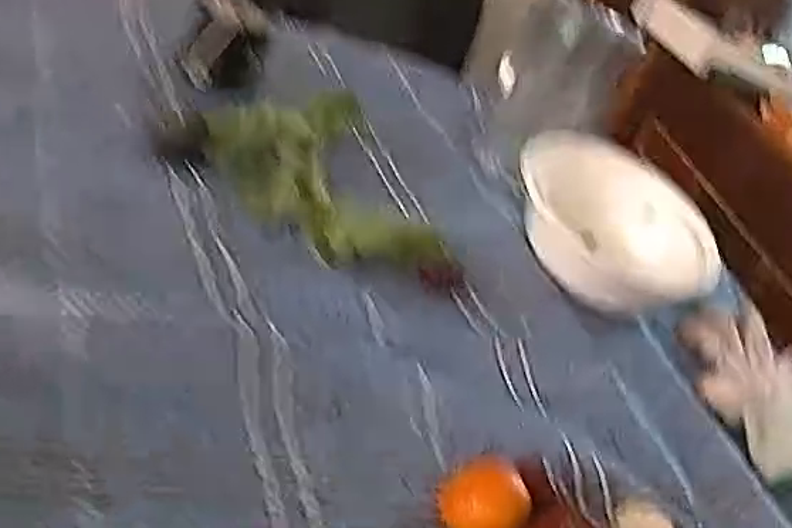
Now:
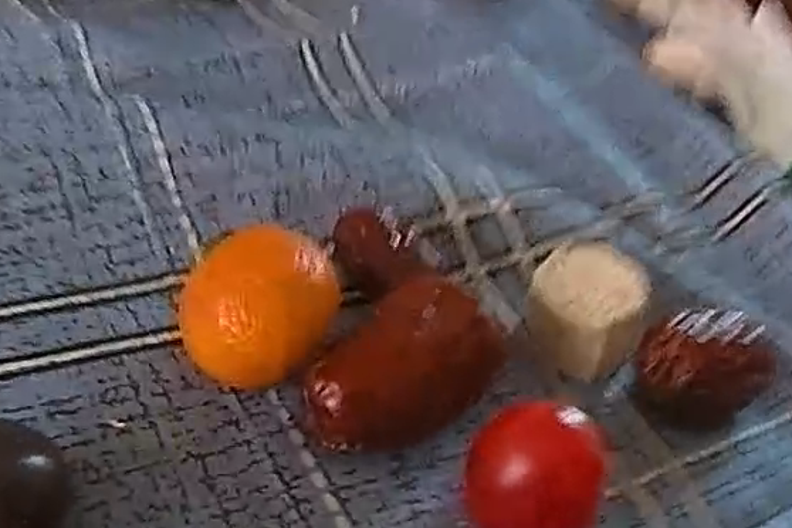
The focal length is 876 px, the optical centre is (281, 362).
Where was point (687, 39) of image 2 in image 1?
[728, 377]
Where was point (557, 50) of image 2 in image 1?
[643, 374]
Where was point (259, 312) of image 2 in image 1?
[492, 502]
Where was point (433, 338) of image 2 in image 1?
out of view
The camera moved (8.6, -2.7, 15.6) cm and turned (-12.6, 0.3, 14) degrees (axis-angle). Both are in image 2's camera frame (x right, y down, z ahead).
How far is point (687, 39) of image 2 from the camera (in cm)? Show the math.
Same point in image 1: (728, 377)
Lens distortion: too large to triangulate
Estimated depth ≈ 32.1 cm
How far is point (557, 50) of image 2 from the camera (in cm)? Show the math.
Same point in image 1: (643, 374)
Lens distortion: too large to triangulate
Estimated depth ≈ 32.4 cm
